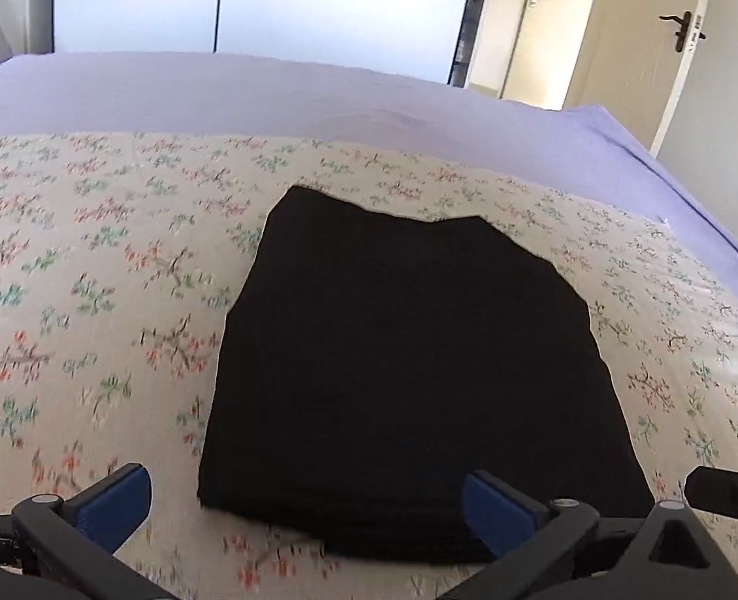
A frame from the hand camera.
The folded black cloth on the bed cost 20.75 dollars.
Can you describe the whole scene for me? A folded black piece of cloth lies on a bed covered with a pale floral sheet and a lavender one beyond it. Gripper fingers with blue pads reach in from the bottom of the view. In the background there are pale glossy panels and an open cream door with a dark handle.
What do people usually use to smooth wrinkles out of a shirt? A clothes iron
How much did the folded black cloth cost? 20.75 dollars
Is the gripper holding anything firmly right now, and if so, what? Nothing appears to be firmly held
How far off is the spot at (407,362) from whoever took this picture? 26.9 cm
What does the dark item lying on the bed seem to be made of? Fabric
